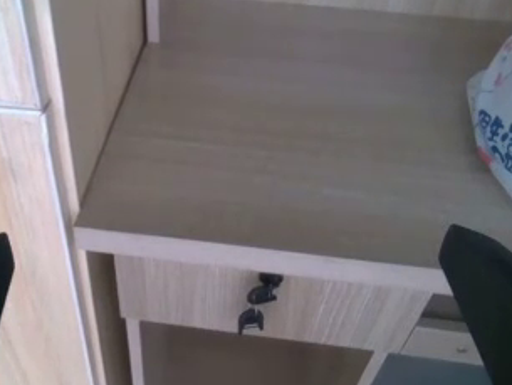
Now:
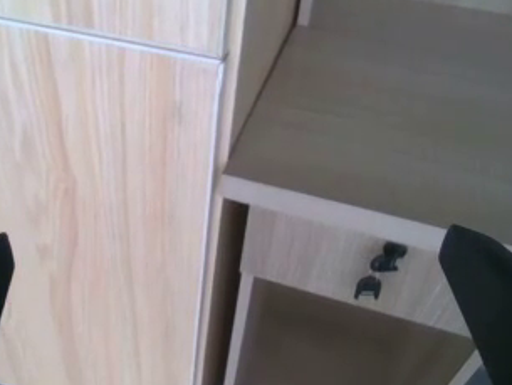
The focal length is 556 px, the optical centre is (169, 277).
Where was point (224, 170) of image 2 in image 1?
[75, 222]
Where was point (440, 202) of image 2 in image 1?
[306, 225]
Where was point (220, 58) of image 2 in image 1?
[40, 108]
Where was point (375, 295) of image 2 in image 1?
[259, 325]
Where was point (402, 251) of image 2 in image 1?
[277, 280]
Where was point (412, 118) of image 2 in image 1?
[271, 133]
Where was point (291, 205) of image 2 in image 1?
[154, 250]
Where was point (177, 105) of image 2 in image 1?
[6, 161]
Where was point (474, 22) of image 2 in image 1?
[324, 21]
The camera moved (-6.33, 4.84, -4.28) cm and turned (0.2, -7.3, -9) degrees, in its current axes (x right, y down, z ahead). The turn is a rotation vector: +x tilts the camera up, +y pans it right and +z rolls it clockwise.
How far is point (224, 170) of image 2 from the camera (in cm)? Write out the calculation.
In image 1: (75, 222)
Lens distortion: small
Corrected for the turn = (75, 222) rotated by (-0.2, 7.3, 9) degrees = (156, 216)
Parallax in x = 156 - 224 = -68 px
Pixels from centre = 156 - 169 = -13 px
Depth = (focal length * move right - pixels from centre * move ahead) / parallax = (556 * (-6.33) - (-13) * (-4.28)) / (-68) = (-3519.48 - 55.64) / (-68) = -3575.12 / (-68) = 52.6 cm
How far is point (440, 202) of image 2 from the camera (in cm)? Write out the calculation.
In image 1: (306, 225)
Lens distortion: small
Corrected for the turn = (306, 225) rotated by (-0.2, 7.3, 9) degrees = (390, 254)
Parallax in y = 254 - 202 = 52 px
Pixels from centre = 254 - 277 = -23 px
Depth = (focal length * move down - pixels from centre * move ahead) / parallax = (556 * 4.84 - (-23) * (-4.28)) / 52 = (2691.04 - 98.44) / 52 = 2592.6 / 52 = 49.9 cm
